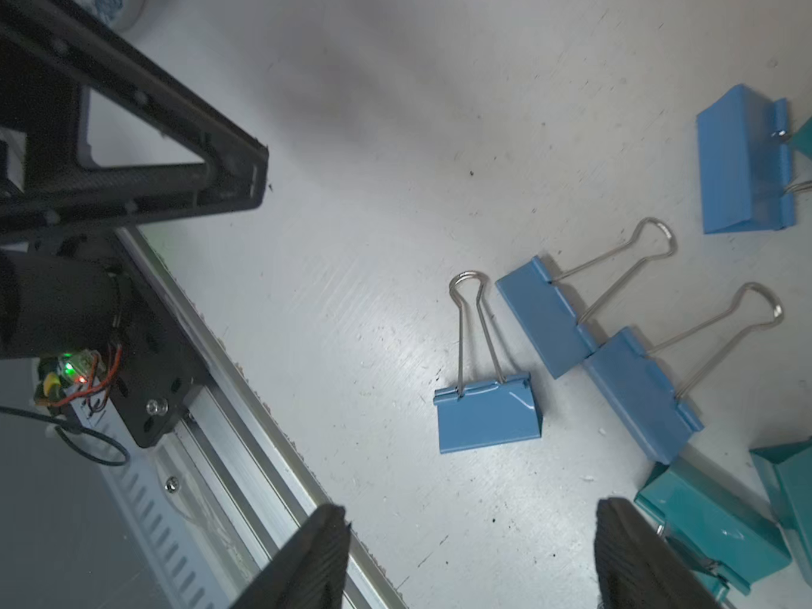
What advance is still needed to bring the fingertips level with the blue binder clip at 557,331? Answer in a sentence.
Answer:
Depth-wise, along the approach, the blue binder clip at 557,331 lies in front of the fingers by 9.1 cm.
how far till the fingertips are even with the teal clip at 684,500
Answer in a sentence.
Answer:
The gripper's remaining advance to be level with the teal clip at 684,500 is 4.6 cm.
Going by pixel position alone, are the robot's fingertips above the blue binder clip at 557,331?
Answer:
Nope.
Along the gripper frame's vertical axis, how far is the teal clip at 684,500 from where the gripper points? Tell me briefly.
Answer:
Shift 5.6 cm down.
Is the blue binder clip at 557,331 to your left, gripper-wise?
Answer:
Nope
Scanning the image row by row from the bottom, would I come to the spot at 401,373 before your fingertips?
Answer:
Nope.
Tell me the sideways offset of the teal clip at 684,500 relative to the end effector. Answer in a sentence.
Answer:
Laterally, the teal clip at 684,500 lies away from the gripper tips by 9.5 cm right.
